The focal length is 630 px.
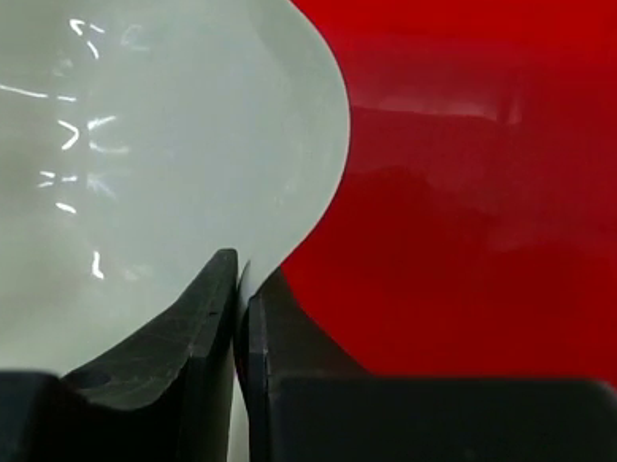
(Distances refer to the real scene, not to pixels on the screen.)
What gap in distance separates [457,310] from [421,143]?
0.090m

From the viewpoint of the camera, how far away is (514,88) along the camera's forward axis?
1.071 ft

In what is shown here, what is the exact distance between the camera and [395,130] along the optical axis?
13.61 inches

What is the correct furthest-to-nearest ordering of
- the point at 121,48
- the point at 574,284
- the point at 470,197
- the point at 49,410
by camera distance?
1. the point at 470,197
2. the point at 574,284
3. the point at 121,48
4. the point at 49,410

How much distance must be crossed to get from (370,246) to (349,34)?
0.128 meters

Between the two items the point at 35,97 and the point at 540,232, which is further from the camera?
the point at 540,232

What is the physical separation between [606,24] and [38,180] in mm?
280

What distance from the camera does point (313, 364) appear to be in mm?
82

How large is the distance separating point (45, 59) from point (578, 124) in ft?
0.814

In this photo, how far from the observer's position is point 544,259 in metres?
0.307

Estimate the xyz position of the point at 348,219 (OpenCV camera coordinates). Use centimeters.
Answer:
(2.1, -0.7, 34.7)

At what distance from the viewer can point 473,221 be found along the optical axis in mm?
322

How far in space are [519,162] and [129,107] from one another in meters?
0.200

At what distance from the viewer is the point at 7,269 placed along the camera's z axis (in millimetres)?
220

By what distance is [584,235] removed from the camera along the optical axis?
30.2cm

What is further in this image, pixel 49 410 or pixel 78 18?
pixel 78 18

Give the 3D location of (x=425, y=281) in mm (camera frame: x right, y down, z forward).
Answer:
(59, 25, 326)

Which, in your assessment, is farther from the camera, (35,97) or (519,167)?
(519,167)

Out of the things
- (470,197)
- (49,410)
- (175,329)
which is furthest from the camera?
(470,197)

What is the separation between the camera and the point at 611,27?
313mm

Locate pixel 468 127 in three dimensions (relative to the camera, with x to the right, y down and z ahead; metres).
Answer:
(0.084, -0.055, 0.332)

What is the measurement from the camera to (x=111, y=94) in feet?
0.703

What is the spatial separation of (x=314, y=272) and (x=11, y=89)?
0.187 m
